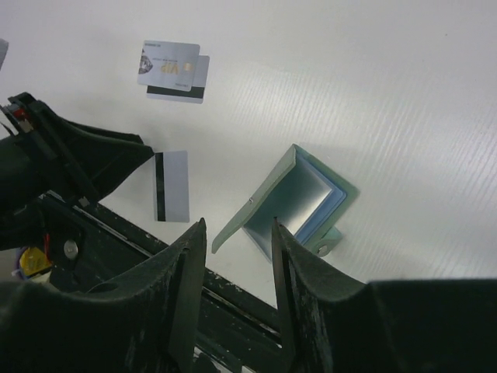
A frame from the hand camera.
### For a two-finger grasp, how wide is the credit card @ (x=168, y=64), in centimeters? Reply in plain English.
The width of the credit card @ (x=168, y=64) is 5.3 cm.

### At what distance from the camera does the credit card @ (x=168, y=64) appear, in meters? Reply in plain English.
The z-distance from the camera to the credit card @ (x=168, y=64) is 0.361 m.

